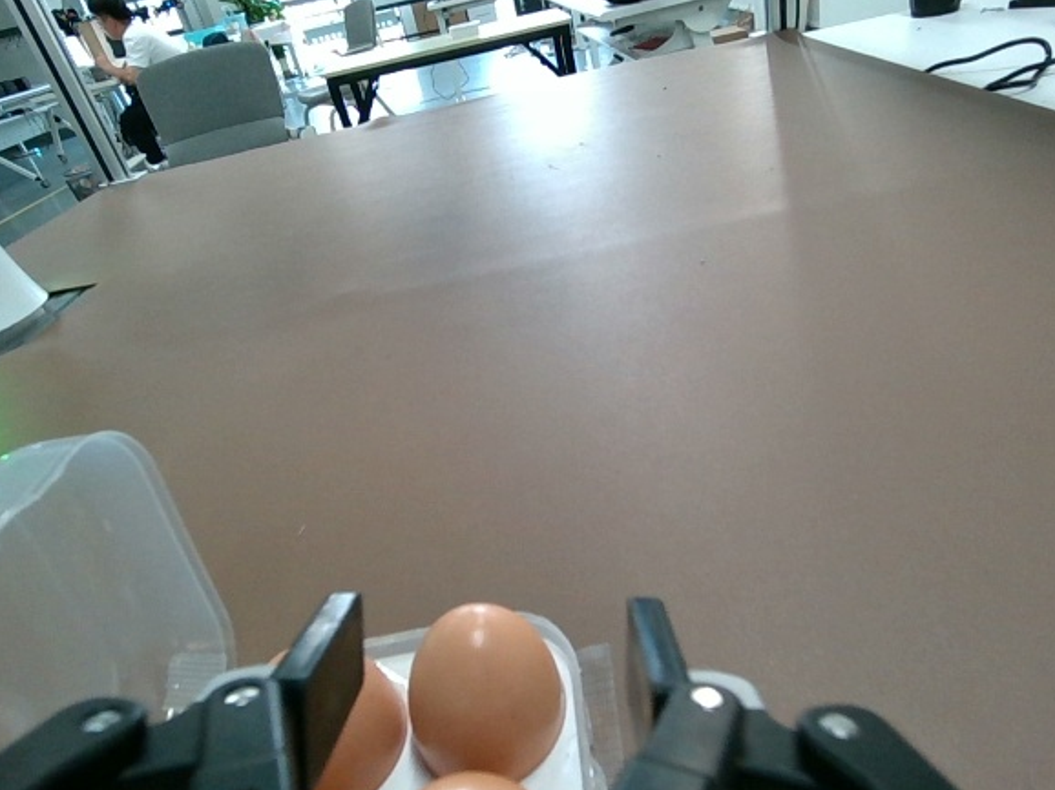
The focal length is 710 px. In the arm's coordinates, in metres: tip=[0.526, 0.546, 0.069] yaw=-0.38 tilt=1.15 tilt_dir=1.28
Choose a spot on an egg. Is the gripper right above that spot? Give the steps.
Egg: at (486, 690)
Where the gripper would land: (515, 676)
Error right in the picture ≈ -0.007 m
Error up in the picture ≈ -0.003 m
Picture right, in the arm's axes = (cos(yaw), sin(yaw)) = (cos(-0.38), sin(-0.38)) = (0.929, -0.371)
Picture up, in the arm's axes = (-sin(yaw), cos(yaw)) = (0.371, 0.929)
Move = error right × picture right + error up × picture up = -0.007 × (0.929, -0.371) + (-0.003) × (0.371, 0.929) = (-0.008, 0.000) m
New position = tip + move = (0.526, 0.546) + (-0.008, 0.000) = (0.518, 0.546) m
Length of the move = √((-0.008)² + 0.000²) = 0.008 m
Lined up (within 0.02 m)? 0.008 < 0.02, so yes
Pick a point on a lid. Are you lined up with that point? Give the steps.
Lid: at (66, 550)
Where the gripper would land: (515, 676)
Error right in the picture ≈ -0.089 m
Error up in the picture ≈ 0.003 m
Picture right, in the arm's axes = (cos(yaw), sin(yaw)) = (cos(-0.38), sin(-0.38)) = (0.929, -0.371)
Picture up, in the arm's axes = (-sin(yaw), cos(yaw)) = (0.371, 0.929)
Move = error right × picture right + error up × picture up = -0.089 × (0.929, -0.371) + 0.003 × (0.371, 0.929) = (-0.082, 0.036) m
New position = tip + move = (0.526, 0.546) + (-0.082, 0.036) = (0.444, 0.582) m
Length of the move = √((-0.082)² + 0.036²) = 0.090 m
Lined up (within 0.02 m)? 0.090 ≥ 0.02, so no
